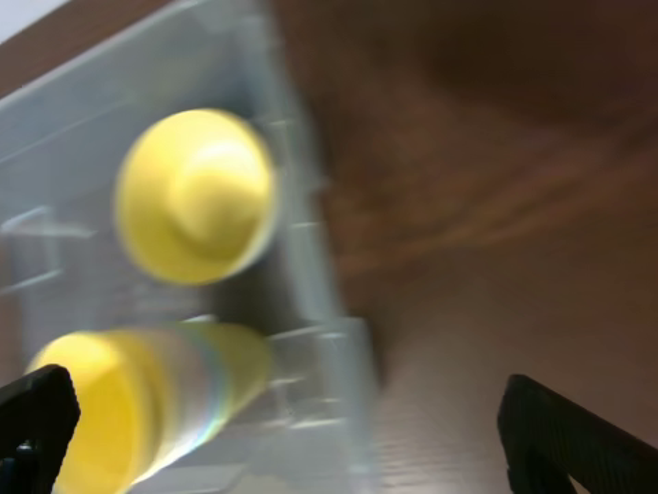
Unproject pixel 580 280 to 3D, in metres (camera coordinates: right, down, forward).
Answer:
(0.154, 0.021, 0.290)

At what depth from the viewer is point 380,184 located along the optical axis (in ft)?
1.077

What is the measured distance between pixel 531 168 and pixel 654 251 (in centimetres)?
8.3

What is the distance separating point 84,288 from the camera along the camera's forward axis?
39.7cm

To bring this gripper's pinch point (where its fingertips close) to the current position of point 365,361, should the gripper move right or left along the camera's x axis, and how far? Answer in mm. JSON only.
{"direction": "right", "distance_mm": 36}

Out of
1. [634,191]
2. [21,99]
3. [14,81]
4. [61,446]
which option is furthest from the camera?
[14,81]

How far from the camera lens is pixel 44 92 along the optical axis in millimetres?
249

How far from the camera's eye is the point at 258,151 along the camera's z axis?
0.904ft

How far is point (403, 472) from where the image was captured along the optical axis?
0.312 m

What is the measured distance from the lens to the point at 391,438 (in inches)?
12.41

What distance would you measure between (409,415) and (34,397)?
27.5cm

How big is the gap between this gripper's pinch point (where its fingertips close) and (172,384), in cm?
13.2

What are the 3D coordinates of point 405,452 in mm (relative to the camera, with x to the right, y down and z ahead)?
(51, 141, 312)

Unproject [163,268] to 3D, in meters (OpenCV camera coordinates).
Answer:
(-0.117, 0.015, 0.304)

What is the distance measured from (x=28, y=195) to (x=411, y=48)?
346 millimetres

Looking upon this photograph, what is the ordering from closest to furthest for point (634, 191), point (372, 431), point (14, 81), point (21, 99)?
1. point (21, 99)
2. point (634, 191)
3. point (372, 431)
4. point (14, 81)

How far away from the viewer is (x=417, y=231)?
1.047ft

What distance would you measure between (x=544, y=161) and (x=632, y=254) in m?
0.075

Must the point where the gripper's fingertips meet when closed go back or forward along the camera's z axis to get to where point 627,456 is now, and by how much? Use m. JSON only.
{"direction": "back", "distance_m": 0.028}

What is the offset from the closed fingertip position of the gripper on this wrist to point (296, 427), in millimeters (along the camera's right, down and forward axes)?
(-14, 101, 240)

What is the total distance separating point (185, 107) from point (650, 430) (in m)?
0.352

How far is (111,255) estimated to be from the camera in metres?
0.390

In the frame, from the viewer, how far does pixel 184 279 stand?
29.6cm

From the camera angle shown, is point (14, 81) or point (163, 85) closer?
point (163, 85)

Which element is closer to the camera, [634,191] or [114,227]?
[634,191]

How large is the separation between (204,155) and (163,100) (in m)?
0.049

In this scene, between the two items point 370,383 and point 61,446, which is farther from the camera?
point 370,383
